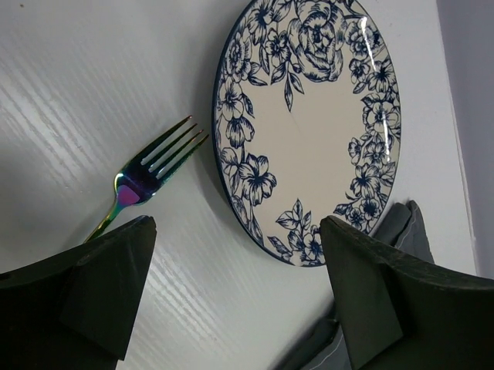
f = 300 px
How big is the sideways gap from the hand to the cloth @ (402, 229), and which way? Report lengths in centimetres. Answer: That's 17.7 centimetres to the right.
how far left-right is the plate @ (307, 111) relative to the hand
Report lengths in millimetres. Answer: Probably 52 millimetres to the right.
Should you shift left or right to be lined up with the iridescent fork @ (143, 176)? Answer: Confirmed: left.
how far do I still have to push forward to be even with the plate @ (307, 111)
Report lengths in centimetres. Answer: Approx. 11.7 centimetres.
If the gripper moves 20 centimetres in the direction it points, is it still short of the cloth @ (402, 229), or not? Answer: no
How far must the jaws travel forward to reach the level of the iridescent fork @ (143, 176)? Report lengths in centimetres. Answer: Approx. 2.9 centimetres.
